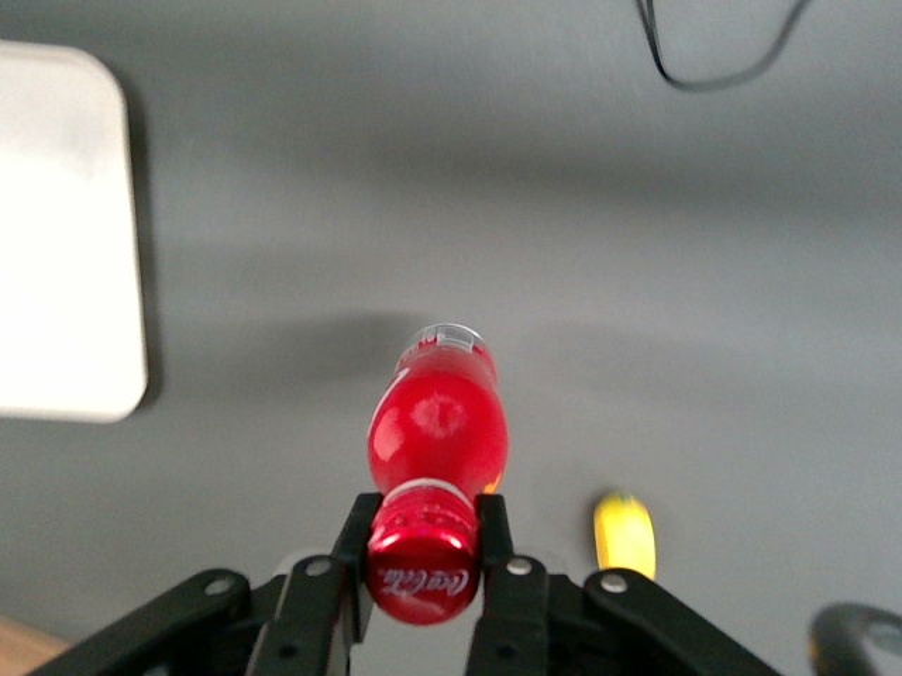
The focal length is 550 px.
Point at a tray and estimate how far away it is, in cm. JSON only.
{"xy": [64, 240], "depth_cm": 39.9}
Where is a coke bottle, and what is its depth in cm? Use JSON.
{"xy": [439, 430], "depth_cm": 17.3}
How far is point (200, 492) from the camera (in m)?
0.459
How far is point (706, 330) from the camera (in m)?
0.433
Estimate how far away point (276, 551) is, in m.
0.477
